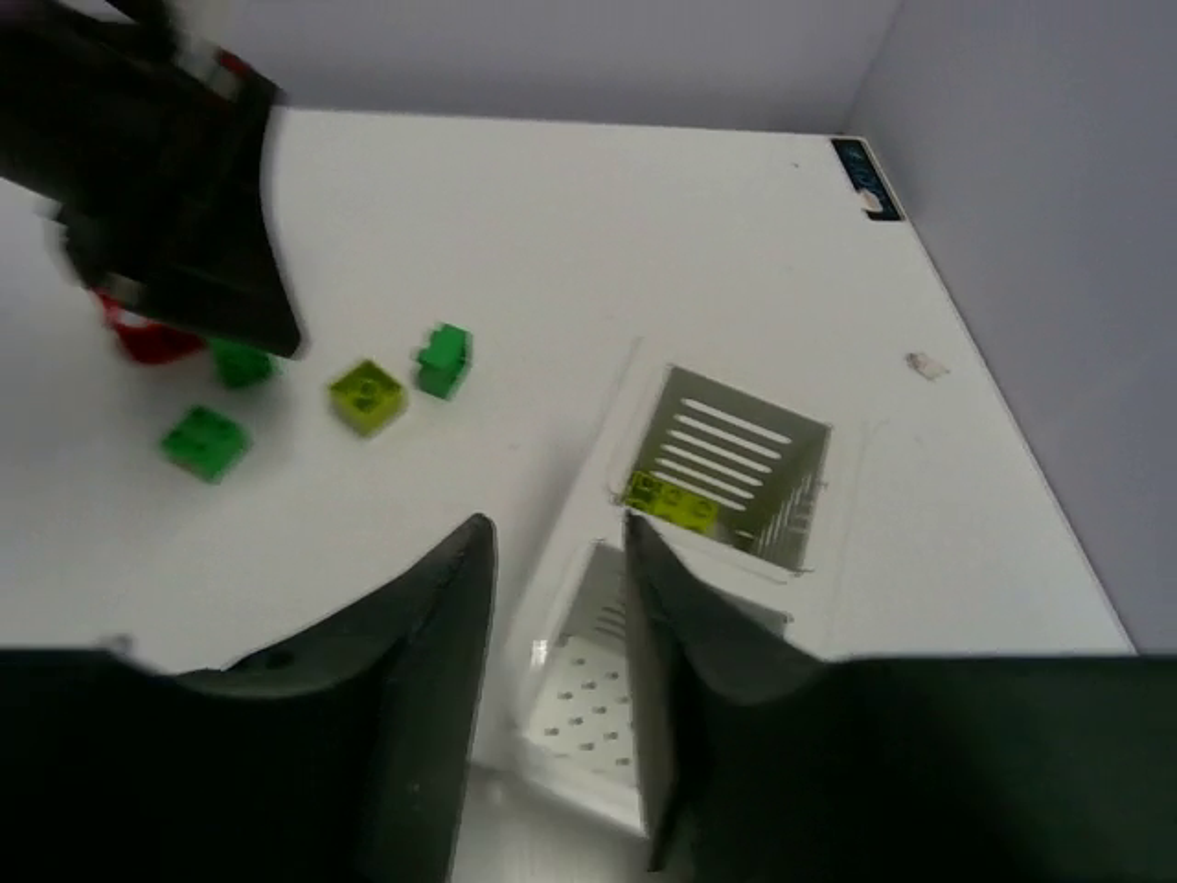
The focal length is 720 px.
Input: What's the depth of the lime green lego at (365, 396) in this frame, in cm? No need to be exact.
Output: roughly 42 centimeters
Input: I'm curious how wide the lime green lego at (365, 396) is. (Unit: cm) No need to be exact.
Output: roughly 4 centimeters
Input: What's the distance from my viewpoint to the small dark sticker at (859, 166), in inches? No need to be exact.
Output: roughly 25 inches
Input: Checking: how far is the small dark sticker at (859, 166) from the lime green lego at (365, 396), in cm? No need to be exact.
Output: roughly 49 centimeters
